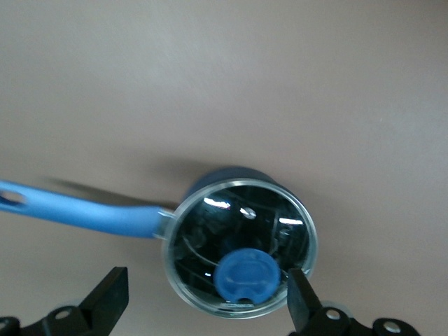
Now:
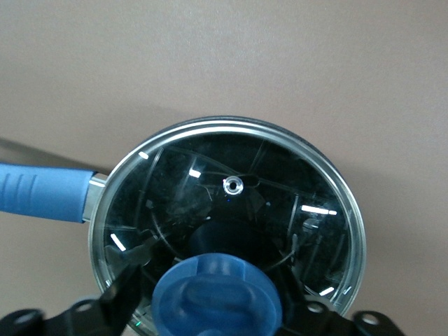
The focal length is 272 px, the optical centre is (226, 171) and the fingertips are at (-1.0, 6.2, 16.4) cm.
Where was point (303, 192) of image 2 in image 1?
[280, 211]
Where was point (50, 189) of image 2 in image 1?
[139, 220]
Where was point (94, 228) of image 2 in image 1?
[170, 243]
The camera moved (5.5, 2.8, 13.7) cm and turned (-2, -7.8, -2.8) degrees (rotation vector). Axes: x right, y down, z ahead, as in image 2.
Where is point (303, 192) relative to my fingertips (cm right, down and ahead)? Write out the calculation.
Same point in image 1: (280, 211)
Lens distortion: small, but the shift is too small to rely on once the turn is undone
Estimated depth ≈ 16.2 cm
Right of the camera = (x − centre x) × depth ÷ focal length = (303 − 226) × 16.2 ÷ 272 = 4.6 cm
Down from the camera = (y − centre y) × depth ÷ focal length = (192 − 171) × 16.2 ÷ 272 = 1.3 cm
From the fingertips = (right, down, depth) − fingertips = (4.6, 1.3, 16.2) − (-1.0, 6.2, 16.4) = (5.6, -4.9, -0.2) cm
Between the fingers? no
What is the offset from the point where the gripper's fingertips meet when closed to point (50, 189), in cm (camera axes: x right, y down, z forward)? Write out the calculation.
Same point in image 1: (139, 220)
Lens distortion: small
Without the rotation = (139, 220) rotated by (2, 7.8, 2.8) degrees = (177, 206)
Parallax in x = 177 − 50 = 127 px
Pixels from centre = 177 − 226 = -49 px
Depth = (focal length × move right − pixels from centre × move ahead) ÷ parallax = (272 × 5.5 − (-49) × 13.7) ÷ 127 = (1496 − (-671.3)) ÷ 127 = 2167.3 ÷ 127 = 17.1 cm
Right of the camera ≈ -11.2 cm
Down from the camera ≈ 1.2 cm
From the fingertips = (right, down, depth) − fingertips = (-11.2, 1.2, 17.1) − (-1.0, 6.2, 16.4) = (-10.2, -5.0, 0.7) cm
Between the fingers? no
